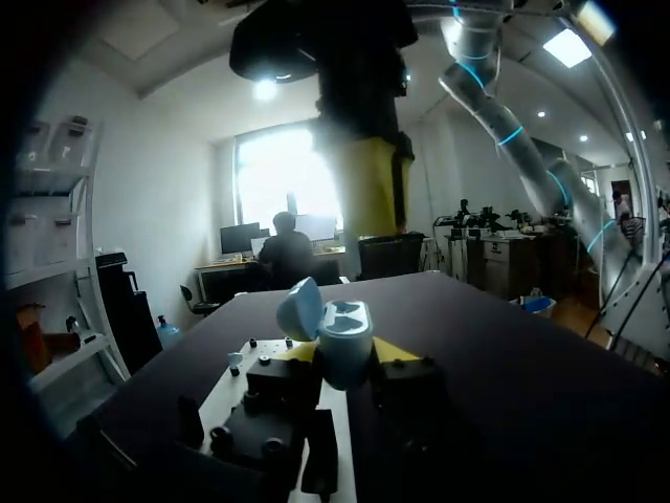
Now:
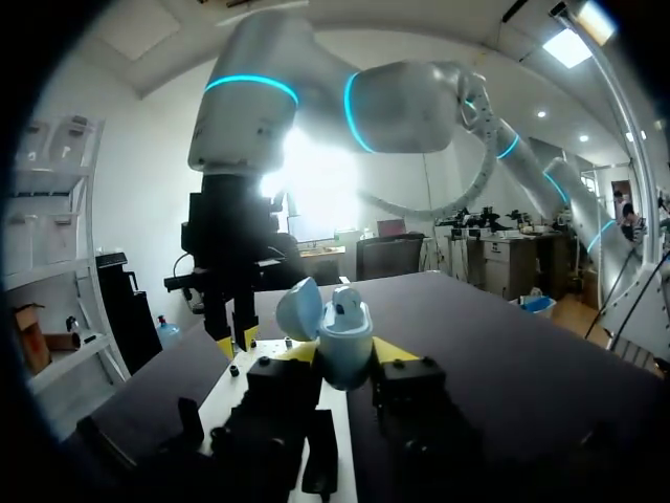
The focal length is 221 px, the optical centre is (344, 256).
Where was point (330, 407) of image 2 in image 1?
[330, 406]
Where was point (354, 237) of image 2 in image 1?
[354, 237]
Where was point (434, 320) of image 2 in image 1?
[434, 320]
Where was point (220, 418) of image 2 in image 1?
[220, 418]
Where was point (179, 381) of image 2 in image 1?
[179, 381]
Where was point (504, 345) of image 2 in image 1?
[503, 345]
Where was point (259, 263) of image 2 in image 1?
moved
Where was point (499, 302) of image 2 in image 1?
[499, 302]
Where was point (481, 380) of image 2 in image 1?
[480, 380]
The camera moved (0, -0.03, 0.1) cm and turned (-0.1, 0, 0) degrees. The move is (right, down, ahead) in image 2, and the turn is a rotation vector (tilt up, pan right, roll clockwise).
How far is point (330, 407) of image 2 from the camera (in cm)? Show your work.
Same point in image 1: (330, 406)
Lens distortion: too large to triangulate
Depth by eye ~ 17.5 cm
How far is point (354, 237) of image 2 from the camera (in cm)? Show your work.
Same point in image 1: (354, 237)
Lens distortion: small
Corrected for the turn = (354, 237) rotated by (0.1, 0, 0) degrees = (354, 237)
Parallax in x = 354 - 354 = 0 px, too small to triangulate
Depth by eye ~ 262.4 cm
